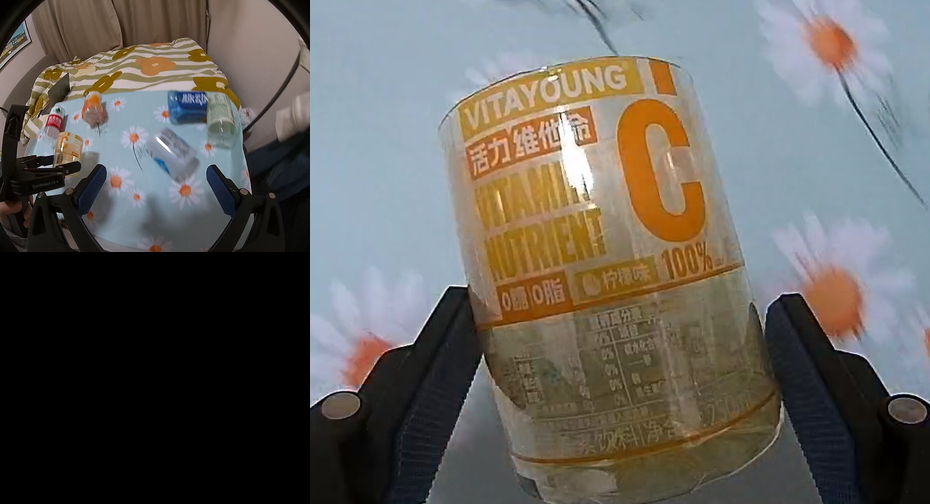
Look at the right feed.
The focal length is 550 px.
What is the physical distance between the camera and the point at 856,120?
7.76 inches

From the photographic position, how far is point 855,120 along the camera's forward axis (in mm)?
197

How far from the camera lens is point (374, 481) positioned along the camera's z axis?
6.9 centimetres

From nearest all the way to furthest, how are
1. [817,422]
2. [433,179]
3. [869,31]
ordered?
[817,422] → [433,179] → [869,31]

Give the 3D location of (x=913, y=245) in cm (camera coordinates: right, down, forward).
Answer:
(11.4, 0.1, 19.3)

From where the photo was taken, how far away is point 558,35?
186 mm

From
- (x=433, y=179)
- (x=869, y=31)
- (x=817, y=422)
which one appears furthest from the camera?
(x=869, y=31)

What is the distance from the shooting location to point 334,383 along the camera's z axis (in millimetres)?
161

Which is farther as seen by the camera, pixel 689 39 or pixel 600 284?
pixel 689 39

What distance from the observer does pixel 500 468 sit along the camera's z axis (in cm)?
16.4

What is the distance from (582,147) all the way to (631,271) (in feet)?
0.072

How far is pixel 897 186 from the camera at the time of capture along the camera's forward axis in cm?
19.5

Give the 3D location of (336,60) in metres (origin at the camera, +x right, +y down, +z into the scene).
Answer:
(-0.106, -0.067, 0.175)

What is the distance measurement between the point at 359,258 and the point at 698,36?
14.5 cm

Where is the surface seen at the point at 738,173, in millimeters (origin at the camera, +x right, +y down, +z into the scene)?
(41, -27, 187)

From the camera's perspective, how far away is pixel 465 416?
0.543 ft

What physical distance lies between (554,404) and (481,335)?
0.021 meters

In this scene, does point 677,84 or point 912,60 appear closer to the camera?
point 677,84

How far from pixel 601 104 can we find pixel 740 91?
0.117 m

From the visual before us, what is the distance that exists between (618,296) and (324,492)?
5.4 centimetres

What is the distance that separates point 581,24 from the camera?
188 millimetres

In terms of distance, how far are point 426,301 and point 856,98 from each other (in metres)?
0.176
